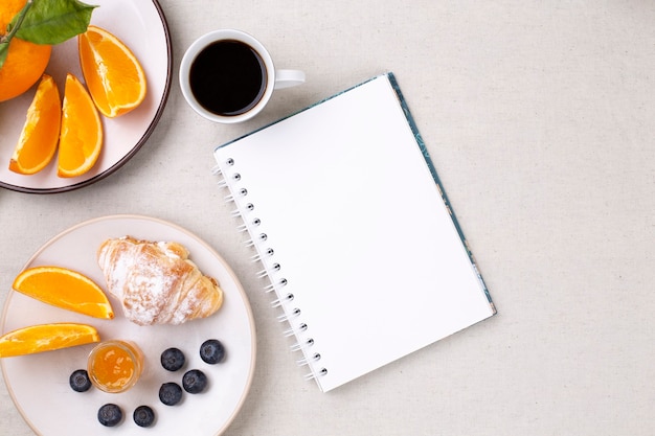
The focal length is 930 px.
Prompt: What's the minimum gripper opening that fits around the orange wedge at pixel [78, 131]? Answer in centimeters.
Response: I'd put it at 3.2 cm.

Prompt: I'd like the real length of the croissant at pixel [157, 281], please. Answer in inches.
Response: Somewhere around 4.0 in.

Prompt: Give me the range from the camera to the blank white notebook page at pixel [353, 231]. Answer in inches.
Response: Roughly 29.9 in from the viewpoint.

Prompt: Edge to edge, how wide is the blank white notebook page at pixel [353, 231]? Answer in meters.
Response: About 0.155 m, judging by the image.

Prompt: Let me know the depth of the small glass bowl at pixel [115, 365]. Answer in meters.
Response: Maybe 0.729 m.

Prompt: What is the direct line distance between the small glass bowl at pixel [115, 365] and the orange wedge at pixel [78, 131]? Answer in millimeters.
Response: I get 186 mm.

